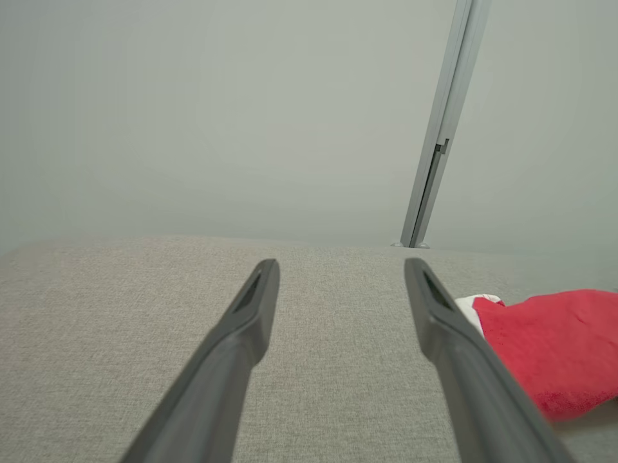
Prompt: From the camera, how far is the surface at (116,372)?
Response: Approx. 23.8 centimeters

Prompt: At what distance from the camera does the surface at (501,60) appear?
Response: Approx. 60.0 centimeters

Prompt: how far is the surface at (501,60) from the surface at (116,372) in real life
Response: Approx. 78.6 centimeters

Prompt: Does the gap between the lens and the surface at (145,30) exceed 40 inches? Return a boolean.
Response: False

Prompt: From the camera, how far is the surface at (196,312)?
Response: Approx. 29.7 centimeters

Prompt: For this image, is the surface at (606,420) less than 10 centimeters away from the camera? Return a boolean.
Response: False

